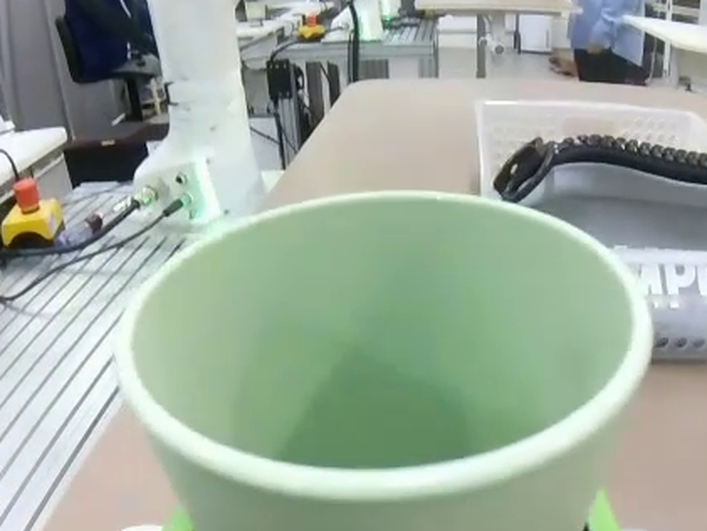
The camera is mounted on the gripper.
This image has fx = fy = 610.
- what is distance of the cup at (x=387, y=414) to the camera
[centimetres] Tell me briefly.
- 15.1 cm, roughly.
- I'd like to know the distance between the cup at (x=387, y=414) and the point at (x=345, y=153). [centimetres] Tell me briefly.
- roughly 54.8 cm
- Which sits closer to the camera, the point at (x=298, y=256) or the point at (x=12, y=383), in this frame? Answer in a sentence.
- The point at (x=298, y=256) is closest.
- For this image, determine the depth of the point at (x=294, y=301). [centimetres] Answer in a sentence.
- I'd say 13.1 cm.
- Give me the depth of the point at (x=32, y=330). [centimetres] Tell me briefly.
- 63.9 cm or so.
